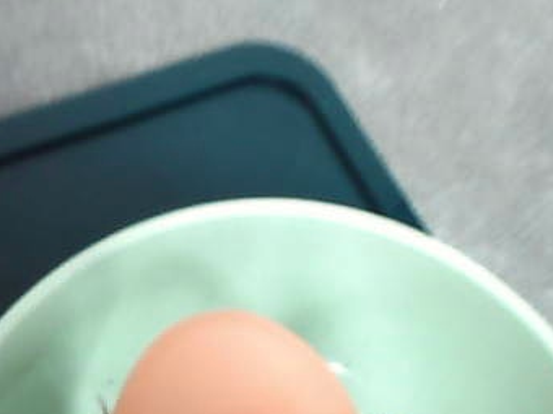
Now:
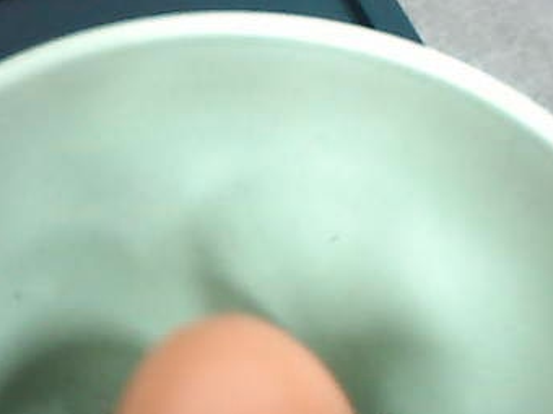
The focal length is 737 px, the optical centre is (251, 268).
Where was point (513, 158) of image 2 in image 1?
[457, 289]
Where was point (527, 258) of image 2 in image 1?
[473, 364]
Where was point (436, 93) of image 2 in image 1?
[398, 242]
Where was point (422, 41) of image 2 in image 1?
[395, 178]
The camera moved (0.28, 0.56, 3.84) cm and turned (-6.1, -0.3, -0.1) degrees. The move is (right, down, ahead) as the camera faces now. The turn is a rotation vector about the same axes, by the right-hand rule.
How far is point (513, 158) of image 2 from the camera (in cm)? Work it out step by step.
In image 1: (457, 289)
Lens distortion: small
Corrected for the turn = (457, 289) rotated by (6.1, 0.3, 0.1) degrees = (462, 211)
Parallax in y = 211 - 158 = 53 px
Pixels from centre = 211 - 268 = -57 px
Depth = (focal length * move down - pixels from centre * move ahead) / parallax = (737 * 0.56 - (-57) * 3.84) / 53 = (412.72 - (-218.88)) / 53 = 631.6 / 53 = 11.9 cm
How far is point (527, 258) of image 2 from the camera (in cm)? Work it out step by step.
In image 1: (473, 364)
Lens distortion: small
Corrected for the turn = (473, 364) rotated by (6.1, 0.3, 0.1) degrees = (475, 285)
Parallax in x = 475 - 527 = -52 px
Pixels from centre = 475 - 251 = 224 px
Depth = (focal length * move right - pixels from centre * move ahead) / parallax = (737 * 0.28 - 224 * 3.84) / (-52) = (206.36 - 860.16) / (-52) = -653.8 / (-52) = 12.6 cm
